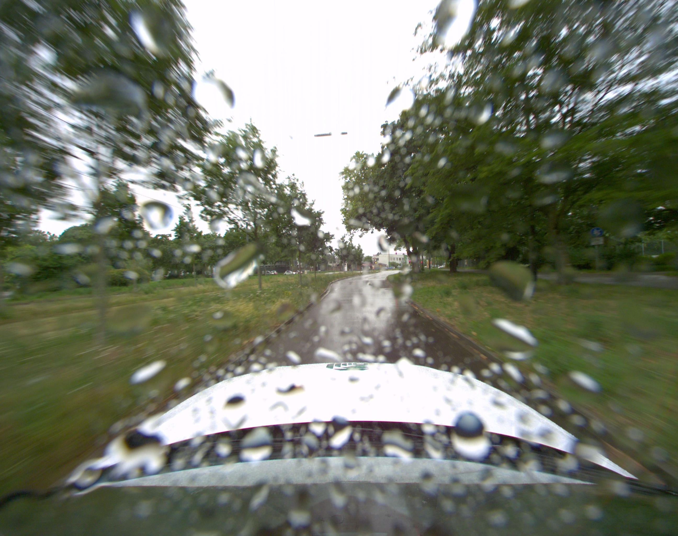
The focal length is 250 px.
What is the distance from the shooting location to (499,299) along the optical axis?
8.06 metres

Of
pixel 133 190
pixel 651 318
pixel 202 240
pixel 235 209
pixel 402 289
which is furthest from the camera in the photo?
pixel 202 240

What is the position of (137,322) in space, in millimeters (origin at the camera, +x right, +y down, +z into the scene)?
(-4264, 1141, 5249)

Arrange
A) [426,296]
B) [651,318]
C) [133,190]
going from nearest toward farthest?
[133,190] < [651,318] < [426,296]

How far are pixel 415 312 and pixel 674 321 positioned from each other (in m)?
5.34

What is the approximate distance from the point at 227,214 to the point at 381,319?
6.76m

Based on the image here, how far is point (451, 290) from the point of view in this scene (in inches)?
413

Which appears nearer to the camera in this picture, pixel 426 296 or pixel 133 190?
pixel 133 190

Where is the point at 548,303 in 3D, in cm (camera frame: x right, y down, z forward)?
(555, 98, 687)

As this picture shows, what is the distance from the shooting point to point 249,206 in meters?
10.1

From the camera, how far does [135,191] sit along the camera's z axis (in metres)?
3.99

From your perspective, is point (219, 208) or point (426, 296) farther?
point (426, 296)

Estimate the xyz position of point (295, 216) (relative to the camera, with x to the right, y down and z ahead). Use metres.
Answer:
(-3.09, -3.15, 16.10)

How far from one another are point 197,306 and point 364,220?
1644 cm

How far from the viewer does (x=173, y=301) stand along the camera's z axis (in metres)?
13.3

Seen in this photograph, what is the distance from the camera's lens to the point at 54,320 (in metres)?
8.52

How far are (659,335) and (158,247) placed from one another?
59.3 metres

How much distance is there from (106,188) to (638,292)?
1185 centimetres

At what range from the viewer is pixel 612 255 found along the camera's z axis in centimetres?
1545

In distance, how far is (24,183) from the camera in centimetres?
356

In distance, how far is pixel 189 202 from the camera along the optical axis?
437cm

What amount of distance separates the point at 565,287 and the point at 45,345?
448 inches

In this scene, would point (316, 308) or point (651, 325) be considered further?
point (316, 308)
